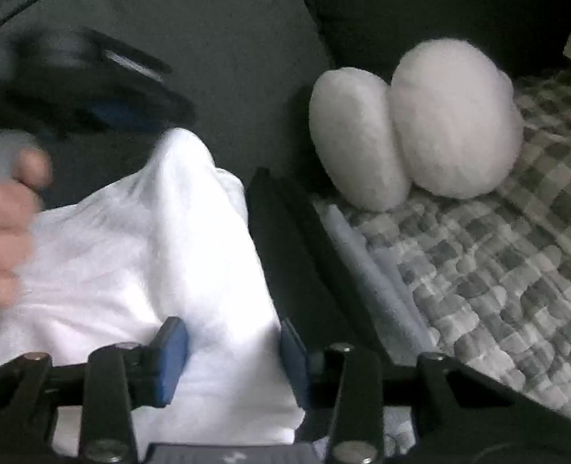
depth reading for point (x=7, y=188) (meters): 0.137
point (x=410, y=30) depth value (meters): 0.356
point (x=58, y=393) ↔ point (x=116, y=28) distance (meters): 0.318
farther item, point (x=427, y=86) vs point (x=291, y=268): point (x=427, y=86)
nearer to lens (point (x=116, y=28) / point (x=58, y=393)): point (x=58, y=393)
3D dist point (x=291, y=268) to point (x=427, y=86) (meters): 0.148
